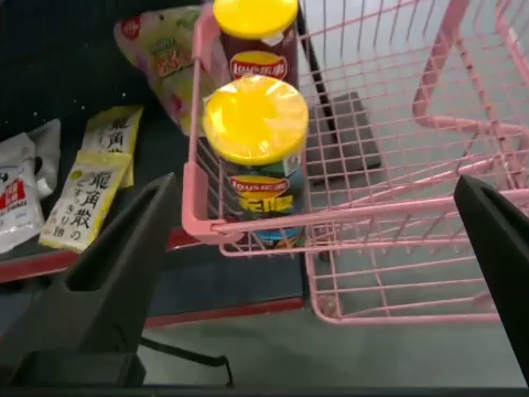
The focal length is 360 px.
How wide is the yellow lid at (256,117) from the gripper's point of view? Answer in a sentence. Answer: The real width of the yellow lid at (256,117) is roughly 68mm.
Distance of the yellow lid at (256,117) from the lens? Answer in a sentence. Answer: The yellow lid at (256,117) is at a depth of 231mm.
